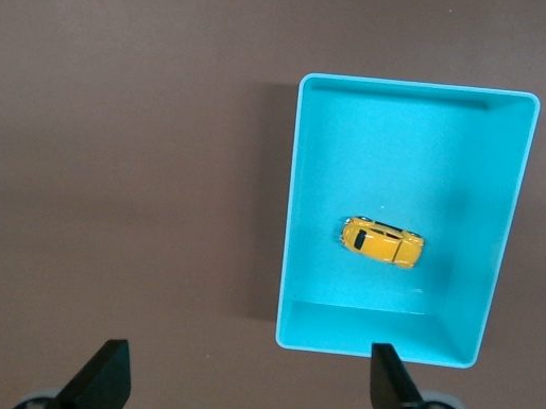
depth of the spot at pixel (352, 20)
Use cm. 47.8 centimeters
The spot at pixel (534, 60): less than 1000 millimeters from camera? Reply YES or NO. YES
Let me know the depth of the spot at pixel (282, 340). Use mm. 481 millimeters
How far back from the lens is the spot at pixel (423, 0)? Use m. 0.465 meters
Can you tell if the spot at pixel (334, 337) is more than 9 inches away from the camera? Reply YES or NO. YES
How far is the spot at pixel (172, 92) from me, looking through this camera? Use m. 0.519 meters
